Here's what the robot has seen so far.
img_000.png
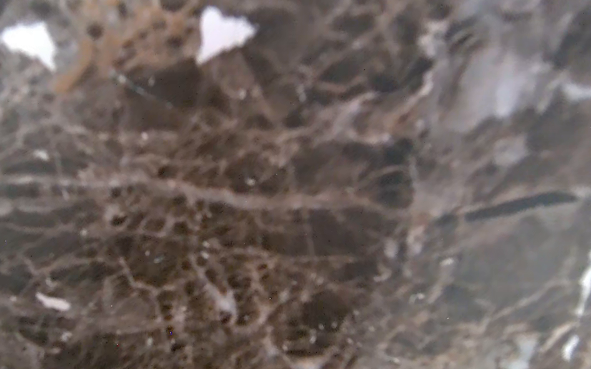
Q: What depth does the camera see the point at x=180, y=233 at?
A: 7.0 cm.
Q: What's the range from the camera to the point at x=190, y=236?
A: 7.0 cm.
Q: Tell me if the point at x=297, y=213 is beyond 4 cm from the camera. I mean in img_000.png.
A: Yep.
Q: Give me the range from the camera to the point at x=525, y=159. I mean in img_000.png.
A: 7.9 cm.
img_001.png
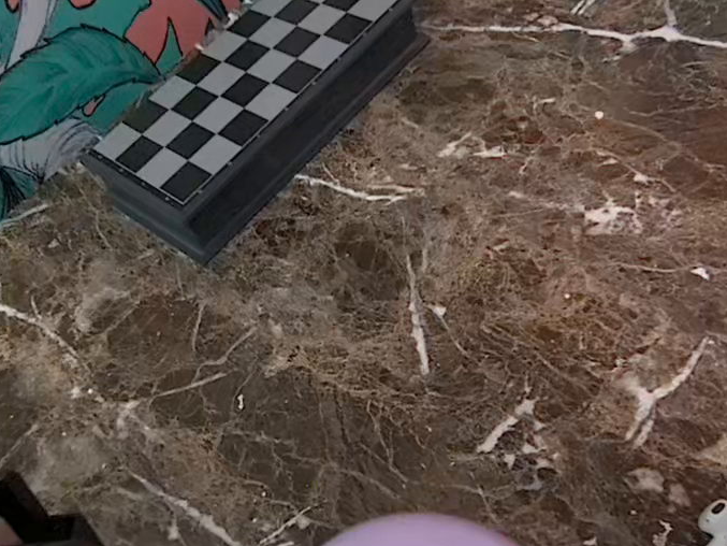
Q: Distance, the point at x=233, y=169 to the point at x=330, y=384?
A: 16.0 cm.
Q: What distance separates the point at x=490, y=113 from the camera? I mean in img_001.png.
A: 52.2 cm.
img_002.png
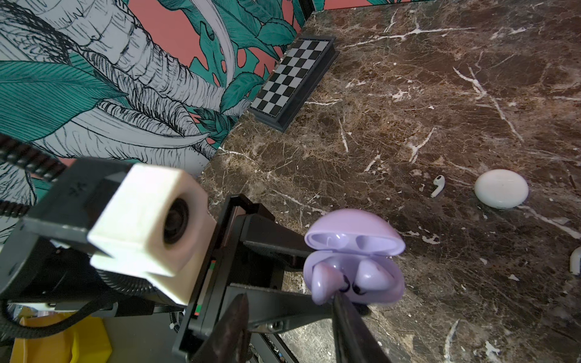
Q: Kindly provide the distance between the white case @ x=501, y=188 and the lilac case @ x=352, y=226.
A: 29.1 cm.
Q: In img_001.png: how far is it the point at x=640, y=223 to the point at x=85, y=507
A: 35.5 cm.
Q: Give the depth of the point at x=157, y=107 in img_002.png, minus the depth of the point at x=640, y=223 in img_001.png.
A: 7.5 cm.
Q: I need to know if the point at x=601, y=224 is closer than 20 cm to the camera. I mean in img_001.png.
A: Nope.
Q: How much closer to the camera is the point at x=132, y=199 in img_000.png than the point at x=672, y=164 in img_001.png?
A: 38.9 cm.
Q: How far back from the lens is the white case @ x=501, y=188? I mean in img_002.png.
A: 25.9 cm.
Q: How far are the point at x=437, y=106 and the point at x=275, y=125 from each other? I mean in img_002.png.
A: 33.2 cm.
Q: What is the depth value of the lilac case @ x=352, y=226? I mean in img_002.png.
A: 9.9 cm.
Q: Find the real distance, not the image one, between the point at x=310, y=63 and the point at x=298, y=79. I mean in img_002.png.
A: 4.7 cm.
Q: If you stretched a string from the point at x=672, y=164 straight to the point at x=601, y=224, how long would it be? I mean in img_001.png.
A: 6.0 cm.
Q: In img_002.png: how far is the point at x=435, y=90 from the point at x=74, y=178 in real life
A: 48.4 cm.
